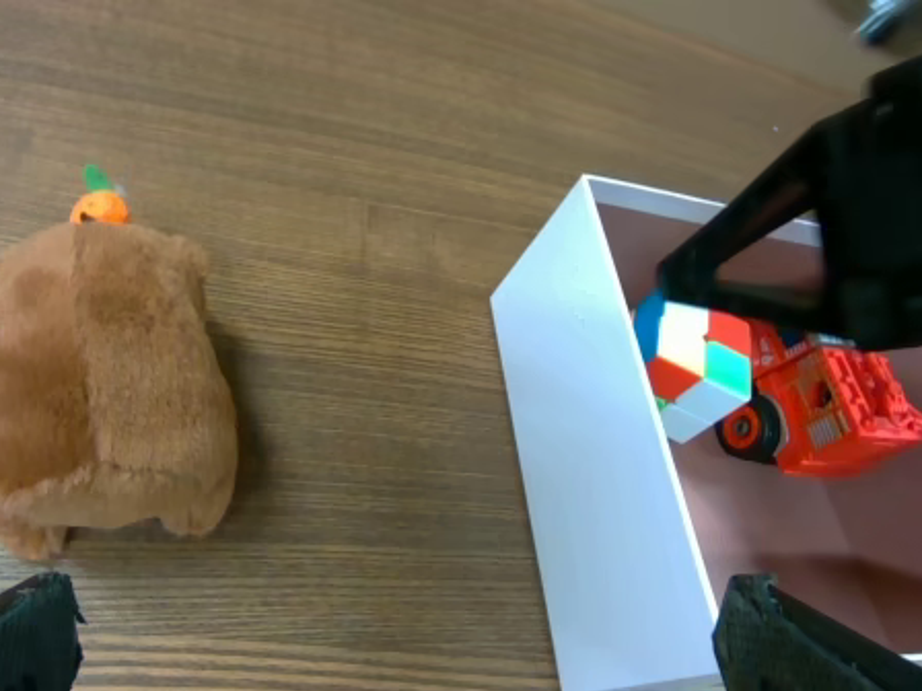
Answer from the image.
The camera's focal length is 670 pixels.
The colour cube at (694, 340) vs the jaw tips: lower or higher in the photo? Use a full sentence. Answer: The colour cube at (694, 340) is higher in the photo.
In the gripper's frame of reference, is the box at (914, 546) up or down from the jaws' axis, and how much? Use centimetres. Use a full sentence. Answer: For the arm to point straight at the box at (914, 546), its up/down shift in the gripper's own frame is 13 cm down.
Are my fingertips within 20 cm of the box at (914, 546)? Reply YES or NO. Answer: NO
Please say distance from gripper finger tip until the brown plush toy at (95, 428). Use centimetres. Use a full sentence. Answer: Measured at the fingertips, my distance to the brown plush toy at (95, 428) is 12 cm.
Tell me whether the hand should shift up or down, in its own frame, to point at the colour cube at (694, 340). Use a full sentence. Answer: In the end effector's frame, the vertical direction toward the colour cube at (694, 340) is down.
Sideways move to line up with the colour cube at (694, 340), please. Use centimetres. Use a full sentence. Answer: The lateral shift required before the jaws line up with the colour cube at (694, 340) is 13 cm right.
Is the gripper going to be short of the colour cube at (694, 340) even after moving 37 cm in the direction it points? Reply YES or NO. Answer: NO
